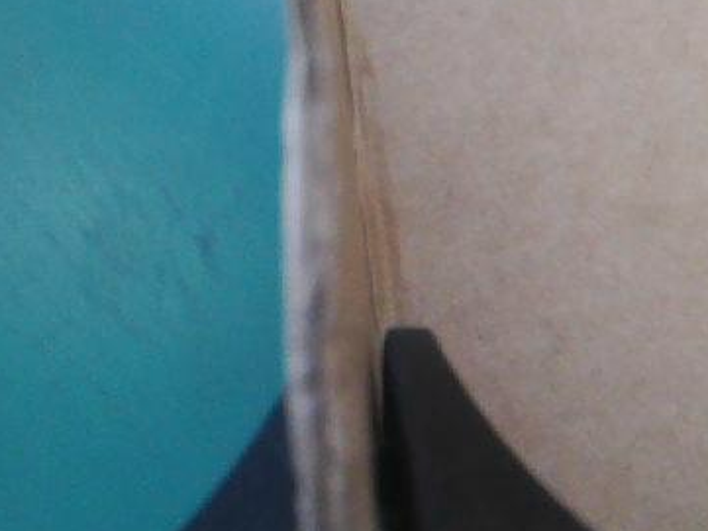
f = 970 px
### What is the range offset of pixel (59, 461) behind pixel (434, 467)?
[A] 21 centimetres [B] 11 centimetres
[A]

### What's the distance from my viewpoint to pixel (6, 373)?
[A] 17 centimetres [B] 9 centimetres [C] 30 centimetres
[C]

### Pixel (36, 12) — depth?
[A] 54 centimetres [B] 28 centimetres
[B]

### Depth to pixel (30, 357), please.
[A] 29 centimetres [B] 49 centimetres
[A]

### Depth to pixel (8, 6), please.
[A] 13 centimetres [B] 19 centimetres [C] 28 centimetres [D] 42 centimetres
[C]

